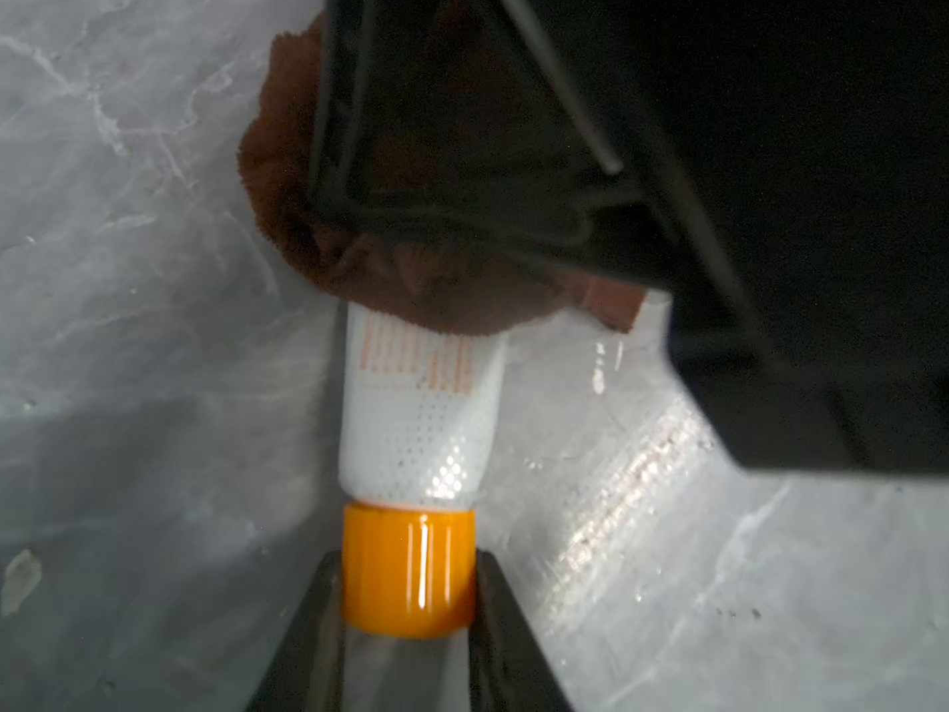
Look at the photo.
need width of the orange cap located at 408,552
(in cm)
About 2.6 cm

